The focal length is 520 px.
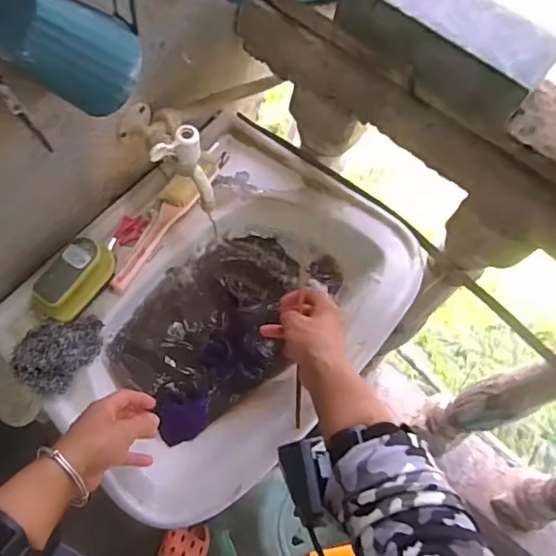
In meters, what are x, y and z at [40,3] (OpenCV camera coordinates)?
(-0.158, -0.177, 0.348)

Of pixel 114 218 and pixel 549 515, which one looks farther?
pixel 549 515

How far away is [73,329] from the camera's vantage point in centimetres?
56.6

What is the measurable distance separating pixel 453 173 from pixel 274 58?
243 mm

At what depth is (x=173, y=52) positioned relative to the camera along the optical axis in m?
0.579

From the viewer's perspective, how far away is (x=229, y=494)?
0.529 m

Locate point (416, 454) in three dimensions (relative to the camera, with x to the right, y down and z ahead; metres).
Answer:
(0.102, 0.137, 0.408)

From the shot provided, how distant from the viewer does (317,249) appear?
74.2cm

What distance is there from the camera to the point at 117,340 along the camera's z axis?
63.7cm

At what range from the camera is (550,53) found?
1.817 ft

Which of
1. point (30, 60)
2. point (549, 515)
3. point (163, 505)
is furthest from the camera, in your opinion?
point (549, 515)

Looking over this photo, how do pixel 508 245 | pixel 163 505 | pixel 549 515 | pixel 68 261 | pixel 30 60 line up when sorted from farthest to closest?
pixel 549 515
pixel 508 245
pixel 68 261
pixel 163 505
pixel 30 60

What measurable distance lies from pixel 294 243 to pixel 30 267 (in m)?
0.354

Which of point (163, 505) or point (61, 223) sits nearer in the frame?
point (163, 505)

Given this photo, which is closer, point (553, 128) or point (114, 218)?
point (553, 128)

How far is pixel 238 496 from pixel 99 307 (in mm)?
278

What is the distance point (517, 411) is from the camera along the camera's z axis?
816 millimetres

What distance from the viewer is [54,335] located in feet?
1.800

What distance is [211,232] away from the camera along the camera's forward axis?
715 mm

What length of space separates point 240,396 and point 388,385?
1.825 feet

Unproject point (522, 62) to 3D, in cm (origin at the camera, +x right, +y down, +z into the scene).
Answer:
(20.4, -18.1, 54.6)

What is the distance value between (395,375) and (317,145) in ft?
1.918

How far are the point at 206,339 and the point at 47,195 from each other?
0.259m
